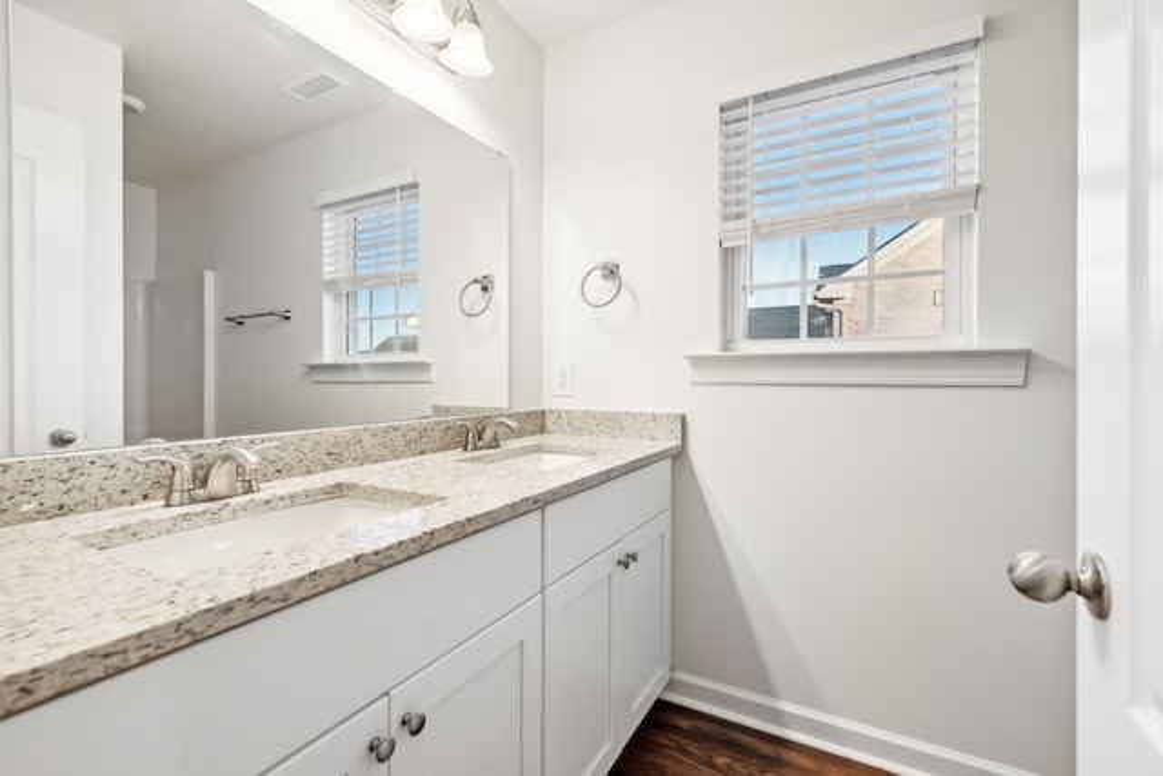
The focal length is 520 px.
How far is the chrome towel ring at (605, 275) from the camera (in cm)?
184.0
